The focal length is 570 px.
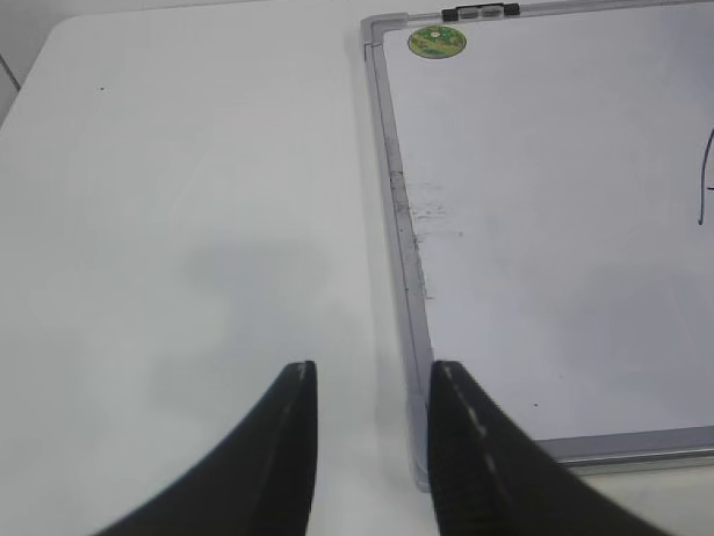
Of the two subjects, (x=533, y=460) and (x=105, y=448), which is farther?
(x=105, y=448)

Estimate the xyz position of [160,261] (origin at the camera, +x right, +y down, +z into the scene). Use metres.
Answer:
(-0.137, -0.005, 0.402)

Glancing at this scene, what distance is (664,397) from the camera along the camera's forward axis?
0.320 metres

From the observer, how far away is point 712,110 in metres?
0.463

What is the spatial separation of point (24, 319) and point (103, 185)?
12.7 centimetres

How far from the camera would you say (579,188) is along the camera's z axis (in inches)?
16.63

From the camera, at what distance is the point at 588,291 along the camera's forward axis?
1.201 feet

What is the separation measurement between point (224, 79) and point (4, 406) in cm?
34.0

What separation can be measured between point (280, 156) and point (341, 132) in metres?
0.058

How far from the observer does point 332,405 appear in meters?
0.329

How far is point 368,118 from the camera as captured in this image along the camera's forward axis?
0.495 meters

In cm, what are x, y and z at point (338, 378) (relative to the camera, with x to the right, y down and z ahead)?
(-1.1, 6.5, 33.9)

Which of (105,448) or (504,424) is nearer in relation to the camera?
(504,424)

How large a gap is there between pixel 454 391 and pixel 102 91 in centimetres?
53.9

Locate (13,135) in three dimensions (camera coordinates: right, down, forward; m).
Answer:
(-0.299, -0.116, 0.501)

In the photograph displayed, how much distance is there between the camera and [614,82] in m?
0.496

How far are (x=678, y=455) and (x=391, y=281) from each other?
18.8 centimetres

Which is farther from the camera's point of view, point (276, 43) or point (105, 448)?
point (276, 43)

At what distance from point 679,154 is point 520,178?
0.124m

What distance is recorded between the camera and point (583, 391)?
1.064 ft

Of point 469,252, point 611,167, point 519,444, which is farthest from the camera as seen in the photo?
point 611,167

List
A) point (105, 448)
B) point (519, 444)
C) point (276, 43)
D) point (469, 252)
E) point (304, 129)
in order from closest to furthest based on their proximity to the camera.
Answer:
point (519, 444) → point (105, 448) → point (469, 252) → point (304, 129) → point (276, 43)

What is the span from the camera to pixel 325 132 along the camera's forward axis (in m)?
0.486
